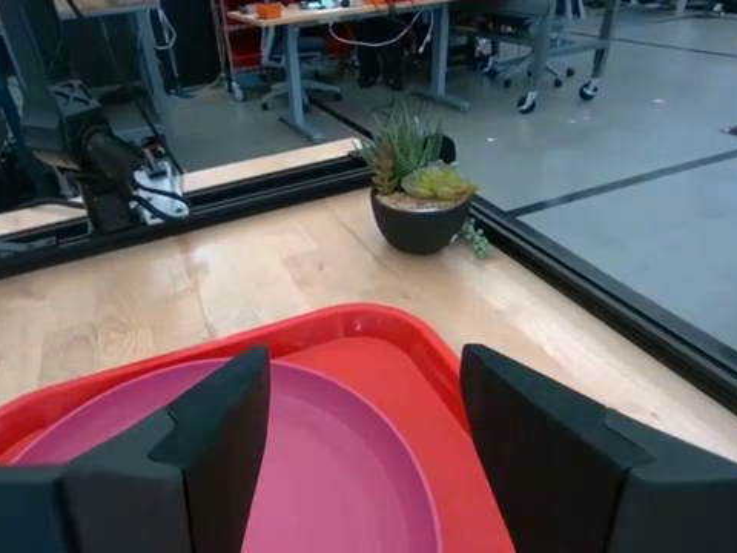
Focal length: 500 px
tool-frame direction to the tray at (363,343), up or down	down
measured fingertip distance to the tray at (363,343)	30 cm
